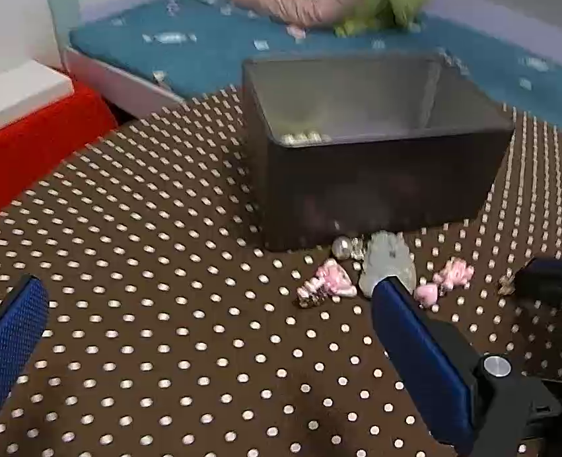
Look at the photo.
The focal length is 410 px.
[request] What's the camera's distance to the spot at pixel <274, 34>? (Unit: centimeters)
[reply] about 117.5 cm
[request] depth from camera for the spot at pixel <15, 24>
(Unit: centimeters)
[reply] about 98.7 cm
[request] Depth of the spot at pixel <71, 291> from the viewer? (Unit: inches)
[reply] about 7.3 in
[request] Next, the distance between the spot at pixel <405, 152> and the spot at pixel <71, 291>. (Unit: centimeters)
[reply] about 17.7 cm
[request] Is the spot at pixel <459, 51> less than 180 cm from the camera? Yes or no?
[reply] yes
